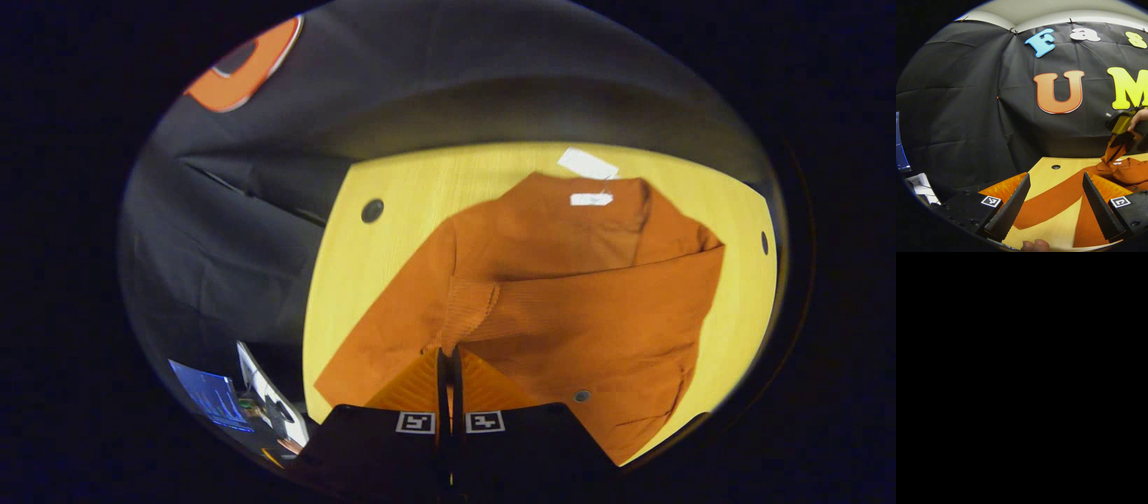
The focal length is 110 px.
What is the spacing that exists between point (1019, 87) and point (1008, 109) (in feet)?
0.60

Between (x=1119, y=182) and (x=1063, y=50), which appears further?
(x=1063, y=50)

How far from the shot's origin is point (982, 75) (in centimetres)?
68.4

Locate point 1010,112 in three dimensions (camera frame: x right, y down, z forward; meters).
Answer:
(-0.082, -0.106, 0.769)

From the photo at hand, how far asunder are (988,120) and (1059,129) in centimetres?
46.1

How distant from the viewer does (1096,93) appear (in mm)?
498

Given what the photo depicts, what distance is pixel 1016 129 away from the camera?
2.604 ft

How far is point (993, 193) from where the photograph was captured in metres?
0.09

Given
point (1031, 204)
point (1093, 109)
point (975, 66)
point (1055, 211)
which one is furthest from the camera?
point (975, 66)

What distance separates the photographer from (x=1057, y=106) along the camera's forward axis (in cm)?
62.1

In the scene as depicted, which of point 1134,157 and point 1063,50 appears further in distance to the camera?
point 1063,50

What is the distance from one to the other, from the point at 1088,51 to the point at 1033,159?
97.2 centimetres

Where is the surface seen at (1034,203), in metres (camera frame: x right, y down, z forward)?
(0.018, 0.315, 0.318)

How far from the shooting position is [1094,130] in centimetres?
52.7

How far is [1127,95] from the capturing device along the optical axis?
1.281ft

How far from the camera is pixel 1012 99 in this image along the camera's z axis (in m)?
0.74

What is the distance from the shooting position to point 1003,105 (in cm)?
78.1

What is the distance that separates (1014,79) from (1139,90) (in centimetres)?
82.2

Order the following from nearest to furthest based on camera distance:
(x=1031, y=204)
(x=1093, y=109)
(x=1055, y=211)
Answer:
(x=1055, y=211) < (x=1031, y=204) < (x=1093, y=109)

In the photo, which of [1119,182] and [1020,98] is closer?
[1119,182]

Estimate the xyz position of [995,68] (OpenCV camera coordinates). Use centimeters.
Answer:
(-23.8, -48.4, 73.9)

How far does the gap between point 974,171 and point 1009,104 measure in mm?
561

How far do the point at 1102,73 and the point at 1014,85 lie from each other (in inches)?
22.49
